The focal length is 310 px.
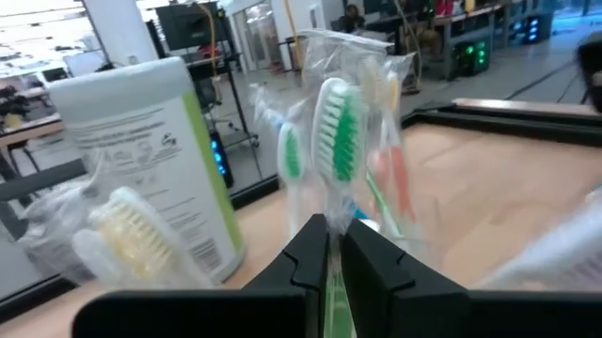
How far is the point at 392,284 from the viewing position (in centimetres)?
6.1

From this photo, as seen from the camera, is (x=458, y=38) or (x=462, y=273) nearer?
(x=462, y=273)

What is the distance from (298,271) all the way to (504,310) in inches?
1.55

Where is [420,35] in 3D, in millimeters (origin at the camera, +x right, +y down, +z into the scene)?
(1663, -1940, 4283)

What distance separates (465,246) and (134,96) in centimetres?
31.4

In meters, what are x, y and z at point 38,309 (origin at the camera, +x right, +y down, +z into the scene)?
(-0.289, 0.150, 0.329)

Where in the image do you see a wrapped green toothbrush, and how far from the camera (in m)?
(338, 141), 0.110 m

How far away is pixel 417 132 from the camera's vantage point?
1.873ft

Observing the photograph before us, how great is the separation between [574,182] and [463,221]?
0.483ft

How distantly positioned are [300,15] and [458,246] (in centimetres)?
622.4

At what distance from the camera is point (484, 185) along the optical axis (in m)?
0.374

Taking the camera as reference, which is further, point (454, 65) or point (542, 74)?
point (454, 65)

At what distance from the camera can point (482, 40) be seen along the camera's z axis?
13.637 ft

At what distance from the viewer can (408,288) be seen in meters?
0.059

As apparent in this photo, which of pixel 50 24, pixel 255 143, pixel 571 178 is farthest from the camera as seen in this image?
pixel 50 24

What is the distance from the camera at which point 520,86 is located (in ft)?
10.945

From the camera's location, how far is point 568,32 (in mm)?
4812

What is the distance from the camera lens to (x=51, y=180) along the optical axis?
6.876ft
